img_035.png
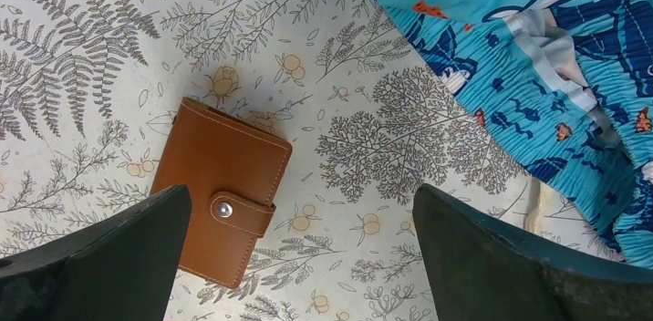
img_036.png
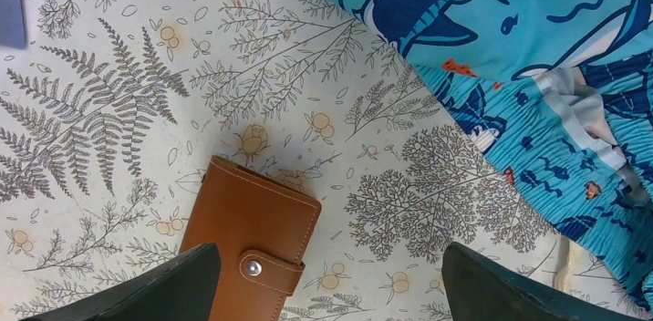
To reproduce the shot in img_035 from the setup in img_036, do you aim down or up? down
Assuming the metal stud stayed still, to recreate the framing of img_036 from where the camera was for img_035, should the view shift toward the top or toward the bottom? toward the top
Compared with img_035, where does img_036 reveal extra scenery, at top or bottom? top
